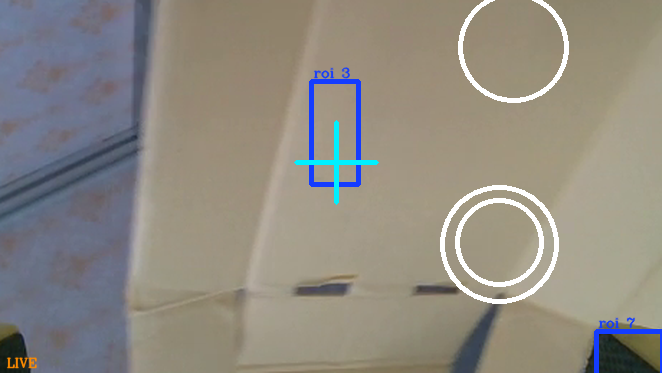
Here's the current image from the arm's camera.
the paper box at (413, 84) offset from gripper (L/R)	2.9 cm to the right.
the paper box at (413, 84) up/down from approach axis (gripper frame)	1.9 cm up.
